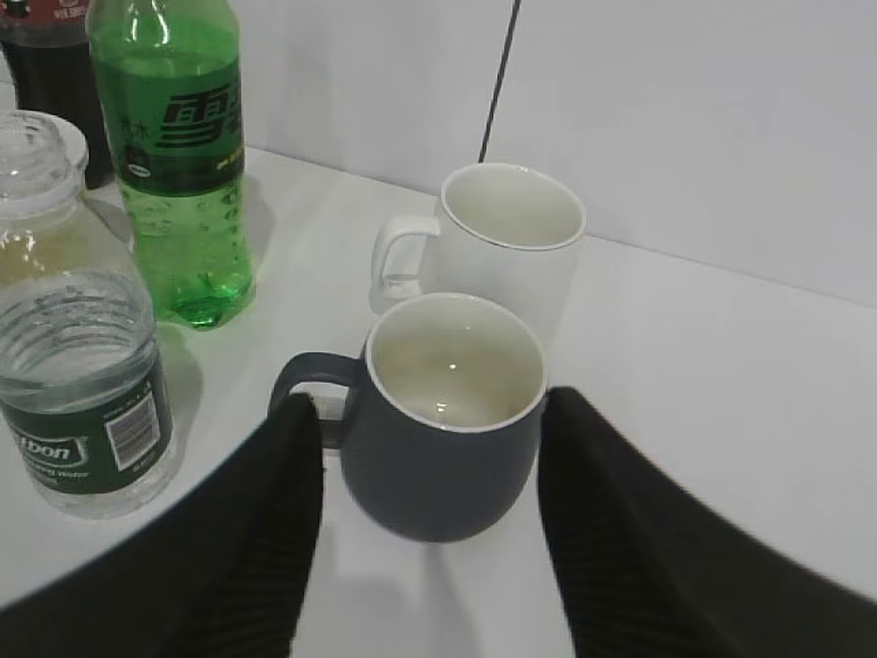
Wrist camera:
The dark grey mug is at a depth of 31.8 centimetres.
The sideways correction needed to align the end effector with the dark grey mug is 0.8 centimetres to the right.
